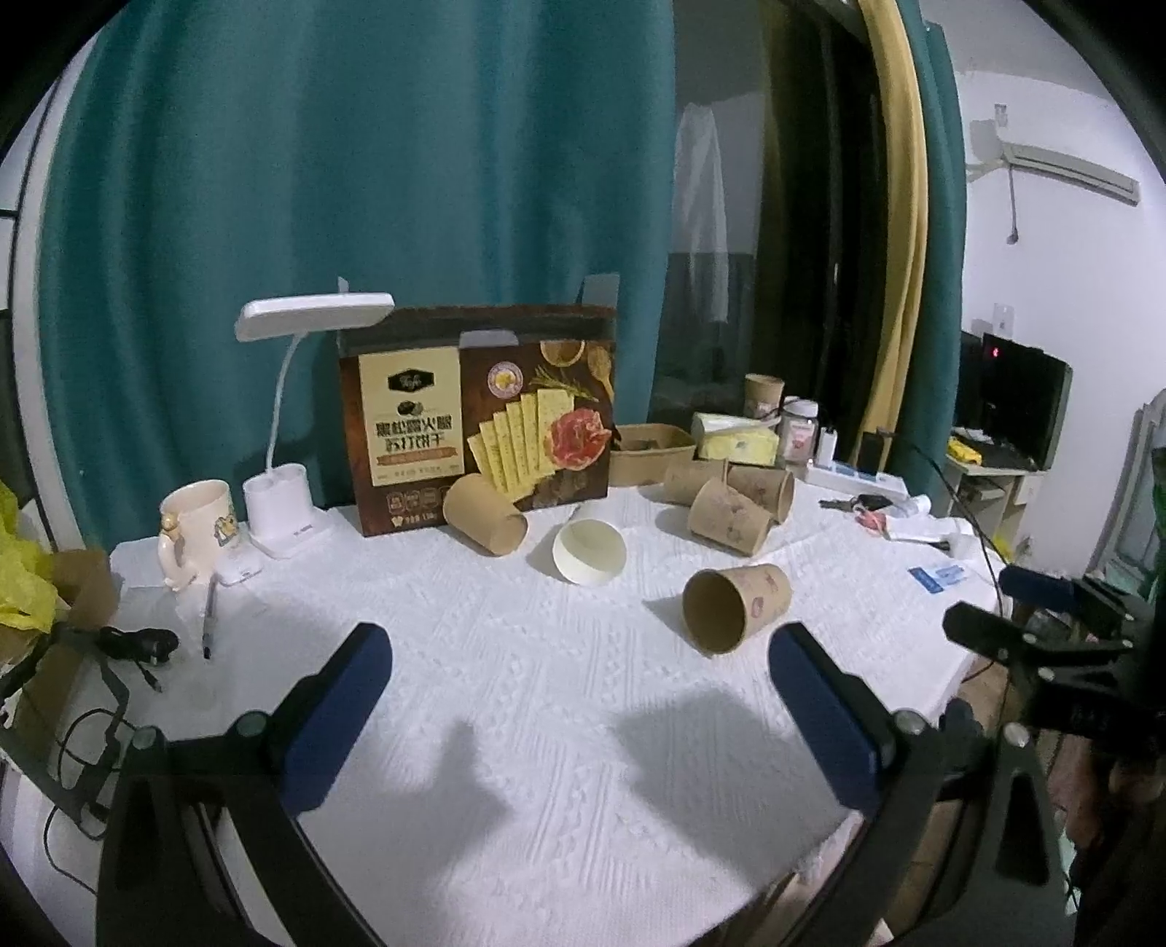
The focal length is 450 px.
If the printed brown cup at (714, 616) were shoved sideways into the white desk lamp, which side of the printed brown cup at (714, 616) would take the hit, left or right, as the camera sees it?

left

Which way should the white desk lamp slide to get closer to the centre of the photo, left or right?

right

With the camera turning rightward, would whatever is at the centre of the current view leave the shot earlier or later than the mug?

later

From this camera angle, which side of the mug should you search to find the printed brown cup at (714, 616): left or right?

right

